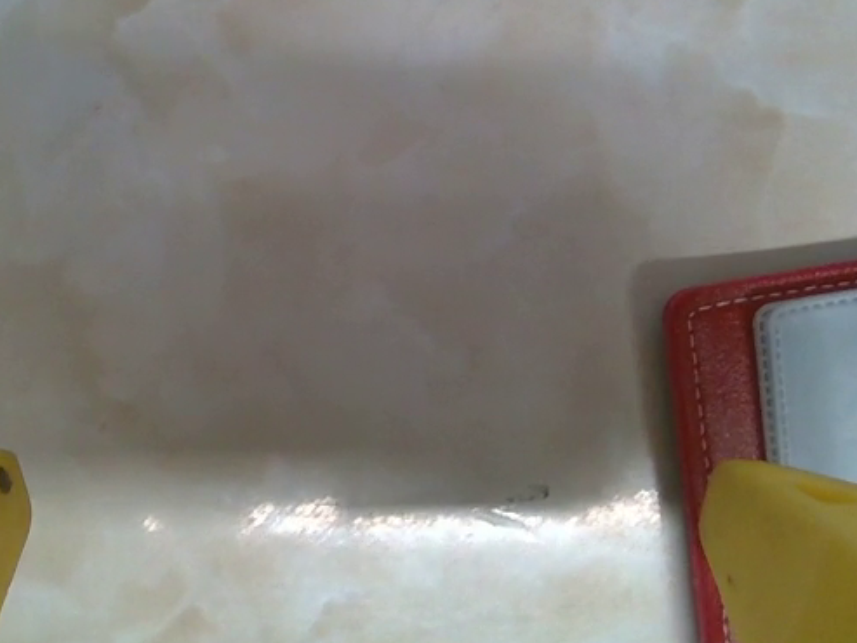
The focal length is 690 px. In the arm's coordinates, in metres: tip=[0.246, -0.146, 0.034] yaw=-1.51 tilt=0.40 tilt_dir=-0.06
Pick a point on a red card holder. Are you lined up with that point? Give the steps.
Red card holder: at (708, 320)
Where the gripper would land: (357, 431)
Error right in the picture ≈ 0.059 m
Error up in the picture ≈ 0.020 m
Picture right, in the arm's axes = (cos(yaw), sin(yaw)) = (cos(-1.51), sin(-1.51)) = (0.061, -0.998)
Picture up, in the arm's axes = (-sin(yaw), cos(yaw)) = (0.998, 0.061)
Move = error right * picture right + error up * picture up = 0.059 * (0.061, -0.998) + 0.020 * (0.998, 0.061) = (0.024, -0.058) m
New position = tip + move = (0.246, -0.146) + (0.024, -0.058) = (0.270, -0.204) m
Distance to move = sqrt(0.024^2 + (-0.058)^2) = 0.063 m
Lined up (within 0.02 m)? 0.063 >= 0.02, so no
